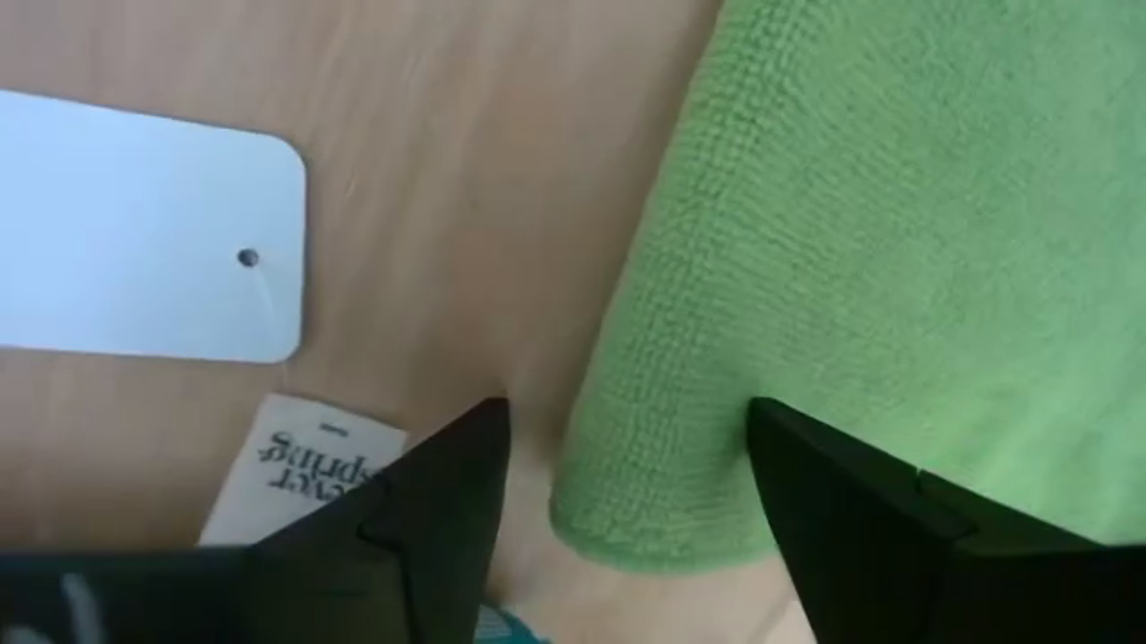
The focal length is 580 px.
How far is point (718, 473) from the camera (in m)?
0.12
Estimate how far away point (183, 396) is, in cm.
8.9
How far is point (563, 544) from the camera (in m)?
0.12
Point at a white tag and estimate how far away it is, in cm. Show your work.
Location: (145, 231)
Edge pixels: (142, 354), (157, 116)
Size in the image = √((157 - 142)² + (354 - 116)²) = 238 px
Physical size ≈ 3.4 cm
Distance = focal length · physical size / size in the image = 580 · 3.4 / 238 = 8.3 cm
